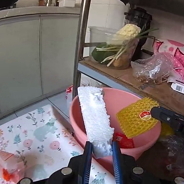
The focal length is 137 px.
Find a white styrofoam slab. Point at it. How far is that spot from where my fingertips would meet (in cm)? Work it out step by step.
Where the fingertips would meet: pixel (103, 147), depth ≈ 13.1 cm
White styrofoam slab: pixel (95, 115), depth ≈ 14.6 cm
Forward = object depth − fingertip depth = 14.6 − 13.1 = 1.5 cm
Right of the fingertips ≈ -0.8 cm
Down from the fingertips ≈ -3.0 cm
Distance = √(forward² + right² + down²) = √(1.5² + (-0.8)² + (-3.0)²) = 3.4 cm
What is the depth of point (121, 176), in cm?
7.7
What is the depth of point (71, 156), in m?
0.253
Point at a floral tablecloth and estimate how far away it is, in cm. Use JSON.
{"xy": [50, 138], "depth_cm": 27.8}
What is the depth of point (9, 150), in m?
0.228
